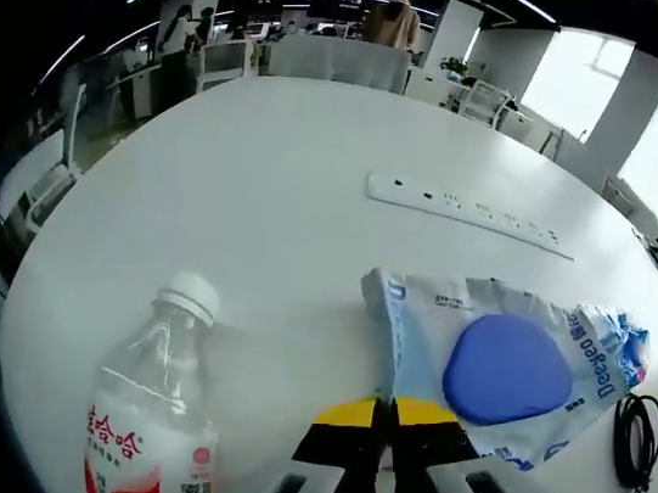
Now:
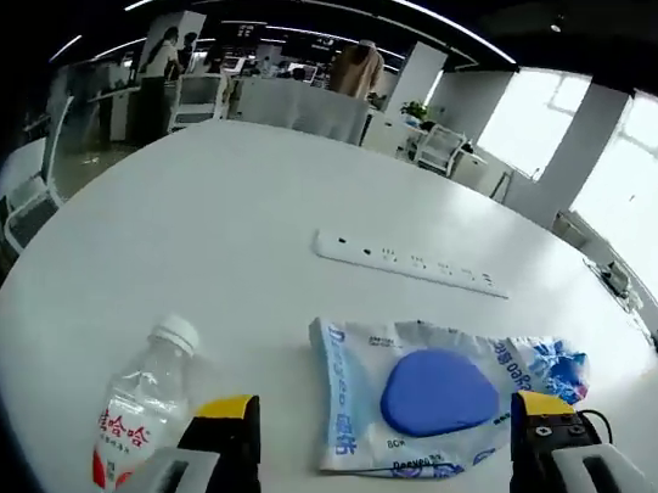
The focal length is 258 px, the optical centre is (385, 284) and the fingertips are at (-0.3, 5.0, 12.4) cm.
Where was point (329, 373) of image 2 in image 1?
[391, 340]
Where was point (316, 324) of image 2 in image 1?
[374, 277]
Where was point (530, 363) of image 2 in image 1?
[601, 337]
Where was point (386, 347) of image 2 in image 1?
[454, 309]
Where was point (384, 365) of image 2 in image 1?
[450, 332]
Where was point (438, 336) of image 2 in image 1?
[512, 299]
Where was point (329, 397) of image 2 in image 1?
[390, 372]
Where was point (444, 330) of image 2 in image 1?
[518, 292]
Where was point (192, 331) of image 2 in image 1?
[210, 293]
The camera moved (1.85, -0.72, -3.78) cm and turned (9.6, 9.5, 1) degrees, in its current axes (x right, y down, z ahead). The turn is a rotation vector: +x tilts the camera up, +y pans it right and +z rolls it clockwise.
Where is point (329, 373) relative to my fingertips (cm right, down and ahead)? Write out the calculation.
Same point in image 1: (391, 340)
Lens distortion: too large to triangulate
Estimated depth: about 14.9 cm
Right of the camera: about -3.5 cm
Down from the camera: about 5.4 cm
From the fingertips = (right, down, depth) - fingertips = (-3.5, 5.4, 14.9) - (-0.3, 5.0, 12.4) = (-3.2, 0.4, 2.5) cm
If I closed now, would that point be between the fingertips? no
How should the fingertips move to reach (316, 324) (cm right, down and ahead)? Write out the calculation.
Same point in image 1: (374, 277)
Lens distortion: too large to triangulate
Estimated depth: about 16.9 cm
Right of the camera: about -4.7 cm
Down from the camera: about 2.7 cm
From the fingertips = (right, down, depth) - fingertips = (-4.7, 2.7, 16.9) - (-0.3, 5.0, 12.4) = (-4.4, -2.3, 4.5) cm
If I closed now, would that point be between the fingertips? no
